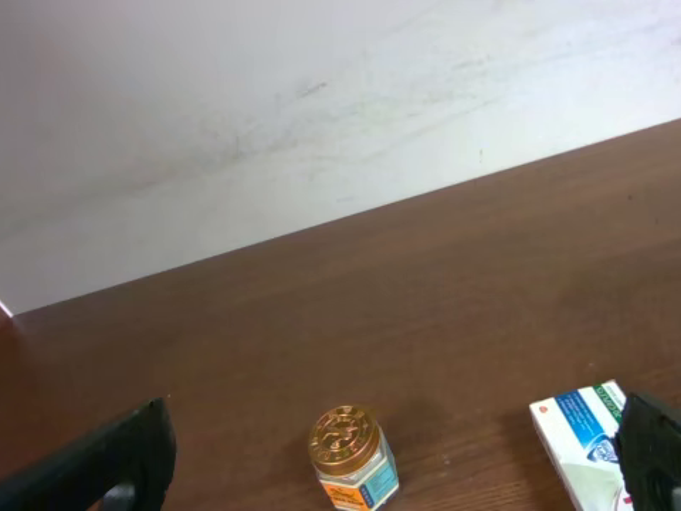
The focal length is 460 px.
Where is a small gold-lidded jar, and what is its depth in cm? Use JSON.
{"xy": [352, 460], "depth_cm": 23.5}
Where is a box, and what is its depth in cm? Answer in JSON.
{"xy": [576, 418], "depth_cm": 24.5}
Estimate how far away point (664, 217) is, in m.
0.43
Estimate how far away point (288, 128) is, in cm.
56.8
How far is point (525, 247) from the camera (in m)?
0.45
